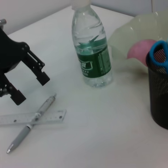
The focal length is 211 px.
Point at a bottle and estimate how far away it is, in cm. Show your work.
Position in the image: (92, 59)
Opposite edges: (74, 45), (106, 39)
Apparent span = √((106 − 74)² + (45 − 39)²) = 33 px
Actual span ≈ 5.8 cm
Depth = focal length × actual span ÷ apparent span = 211 × 5.8 ÷ 33 = 37.1 cm
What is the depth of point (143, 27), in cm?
48.9
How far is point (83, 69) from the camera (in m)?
0.415
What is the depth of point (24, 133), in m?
0.380
